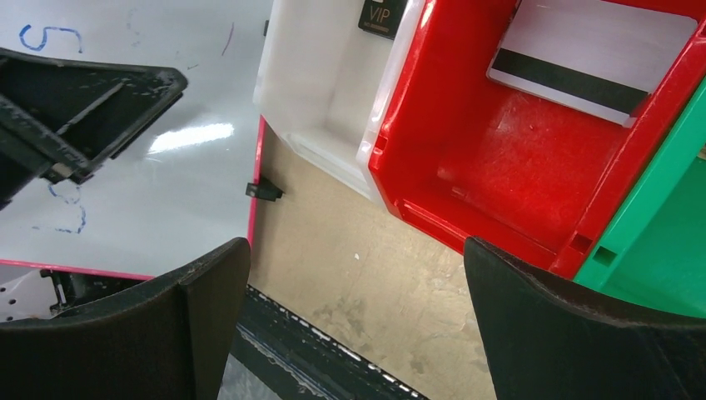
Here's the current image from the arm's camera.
**is the spot at pixel [266, 228] closer than 100 cm to the camera
Reply YES or NO.**
YES

**is the camera less than 30 cm away from the spot at pixel [410, 107]
Reply YES or NO.**
YES

**please estimate depth for the spot at pixel [88, 333]
In cm, please.**
The camera is 6.1 cm from the spot at pixel [88, 333].

**Report the depth value at the spot at pixel [469, 64]. In cm, please.**
Around 22.2 cm.

**How far into the scene is the spot at pixel [509, 238], counting from the camera? In cm, please.**
Its depth is about 22.9 cm.

**How far does the camera sit from the spot at pixel [335, 80]? In cm, please.**
About 31.7 cm from the camera.

**does the spot at pixel [474, 176] exceed 63 cm in distance from the camera
Reply YES or NO.**
NO

**Please compute the straight-line distance between the spot at pixel [266, 228] and the spot at pixel [474, 176]. In cm, please.**
Best guess: 24.8 cm.

